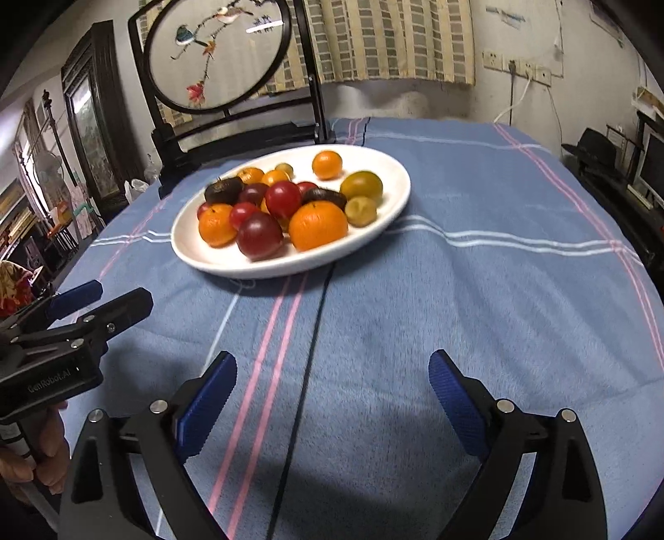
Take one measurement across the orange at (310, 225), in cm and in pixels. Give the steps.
Real size ≈ 4.4 cm
Opposite edges: (289, 233), (344, 214)
Size in pixels = √((344 - 289)² + (233 - 214)²) = 58 px
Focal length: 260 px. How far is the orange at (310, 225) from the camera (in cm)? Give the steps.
Depth = focal length · real size / size in pixels = 260 · 4.4 / 58 = 19.7 cm
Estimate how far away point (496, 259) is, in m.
0.18
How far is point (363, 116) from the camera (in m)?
0.91
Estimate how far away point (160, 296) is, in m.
0.21
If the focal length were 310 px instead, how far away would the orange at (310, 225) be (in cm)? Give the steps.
Depth = focal length · real size / size in pixels = 310 · 4.4 / 58 = 23.5 cm
